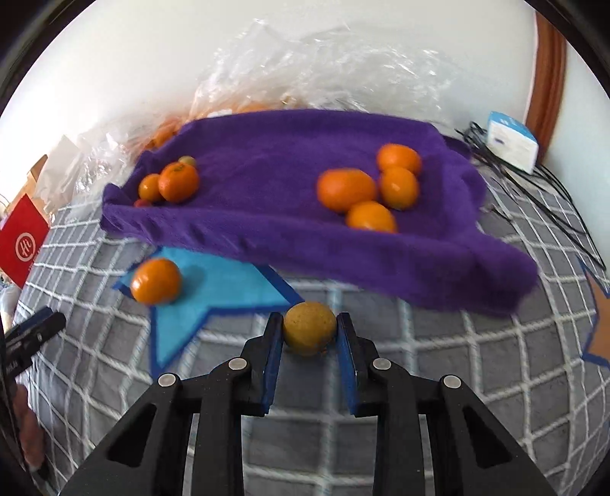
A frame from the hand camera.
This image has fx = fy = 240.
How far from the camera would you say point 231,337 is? 128 mm
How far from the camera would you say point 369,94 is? 276 mm
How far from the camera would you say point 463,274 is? 111 mm
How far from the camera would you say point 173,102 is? 352 mm
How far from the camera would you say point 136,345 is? 122 mm
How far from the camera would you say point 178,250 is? 172 mm
